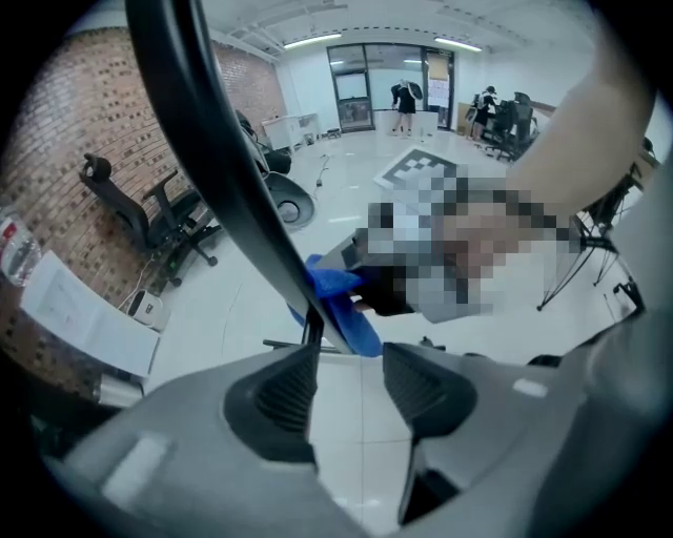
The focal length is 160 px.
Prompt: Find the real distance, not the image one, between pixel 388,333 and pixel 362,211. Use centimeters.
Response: Approximately 77.9 centimetres

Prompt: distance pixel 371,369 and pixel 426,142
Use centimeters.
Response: Approximately 349.4 centimetres

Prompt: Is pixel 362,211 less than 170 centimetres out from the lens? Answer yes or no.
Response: Yes

